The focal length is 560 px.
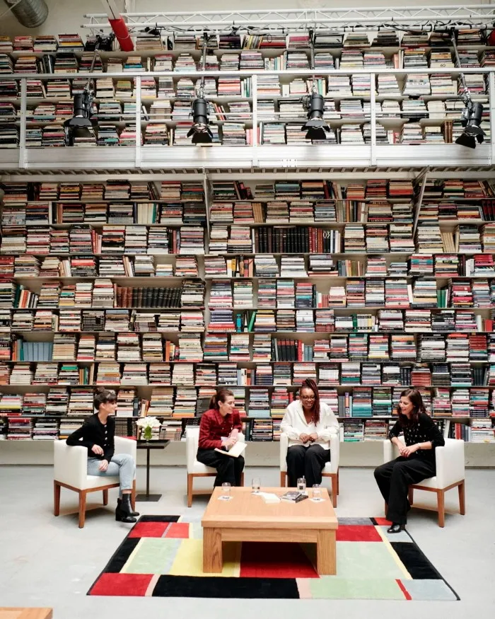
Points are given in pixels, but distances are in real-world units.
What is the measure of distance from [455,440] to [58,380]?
4203 mm

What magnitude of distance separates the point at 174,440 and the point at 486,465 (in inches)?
137

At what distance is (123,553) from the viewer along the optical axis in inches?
141

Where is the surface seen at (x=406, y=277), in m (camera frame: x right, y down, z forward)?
(1.80, -0.36, 6.32)

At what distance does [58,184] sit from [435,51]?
15.2 feet

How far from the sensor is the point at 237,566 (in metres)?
3.36

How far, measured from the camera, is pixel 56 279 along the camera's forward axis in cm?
646

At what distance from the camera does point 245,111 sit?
6.30m

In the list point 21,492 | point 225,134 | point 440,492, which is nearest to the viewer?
point 440,492

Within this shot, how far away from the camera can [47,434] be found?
625cm

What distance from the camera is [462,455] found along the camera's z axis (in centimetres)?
459

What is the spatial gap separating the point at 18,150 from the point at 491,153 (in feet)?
16.0

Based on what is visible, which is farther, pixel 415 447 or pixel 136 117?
pixel 136 117

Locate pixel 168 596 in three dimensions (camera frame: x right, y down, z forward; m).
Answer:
(-0.42, 1.53, 2.99)

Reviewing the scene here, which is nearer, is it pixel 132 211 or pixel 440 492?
pixel 440 492

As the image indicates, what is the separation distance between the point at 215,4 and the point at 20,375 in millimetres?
5107

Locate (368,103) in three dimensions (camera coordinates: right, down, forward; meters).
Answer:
(1.38, -2.34, 6.37)

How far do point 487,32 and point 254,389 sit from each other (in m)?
5.04

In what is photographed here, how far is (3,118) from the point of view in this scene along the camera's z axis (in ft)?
21.0

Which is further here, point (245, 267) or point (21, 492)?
point (245, 267)

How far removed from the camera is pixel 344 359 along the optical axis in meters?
6.21

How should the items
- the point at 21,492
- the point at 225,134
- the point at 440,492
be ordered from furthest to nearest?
the point at 225,134 > the point at 21,492 > the point at 440,492

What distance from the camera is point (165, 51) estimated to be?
21.5 feet
